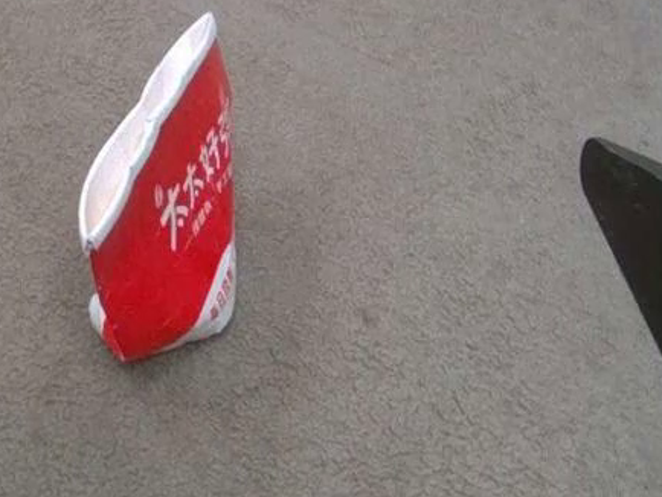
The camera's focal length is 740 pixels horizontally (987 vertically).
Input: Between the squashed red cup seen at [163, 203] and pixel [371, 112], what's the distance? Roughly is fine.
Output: ~0.24 m
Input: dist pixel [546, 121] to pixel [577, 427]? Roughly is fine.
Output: ~0.23 m
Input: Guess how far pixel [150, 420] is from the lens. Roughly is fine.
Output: ~0.37 m
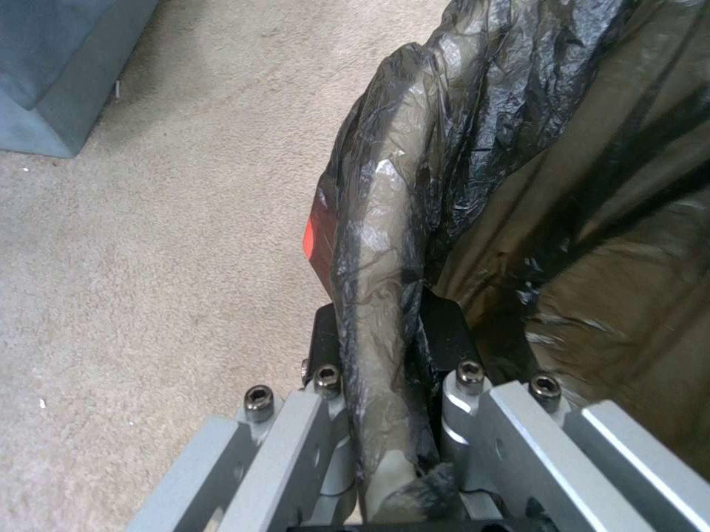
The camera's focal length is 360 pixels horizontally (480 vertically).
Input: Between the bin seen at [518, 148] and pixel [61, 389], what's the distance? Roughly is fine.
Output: ~0.42 m
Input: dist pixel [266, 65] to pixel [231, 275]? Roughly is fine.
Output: ~0.25 m
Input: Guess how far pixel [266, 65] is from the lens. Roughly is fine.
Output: ~0.50 m
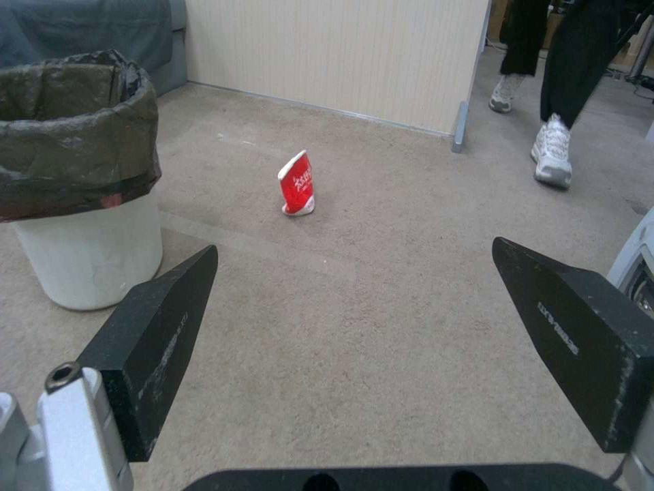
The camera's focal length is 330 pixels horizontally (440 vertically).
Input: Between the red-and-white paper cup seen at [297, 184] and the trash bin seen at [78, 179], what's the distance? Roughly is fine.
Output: ~0.46 m
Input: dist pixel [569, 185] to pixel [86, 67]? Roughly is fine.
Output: ~1.29 m
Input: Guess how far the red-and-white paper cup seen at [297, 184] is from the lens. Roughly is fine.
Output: ~0.82 m
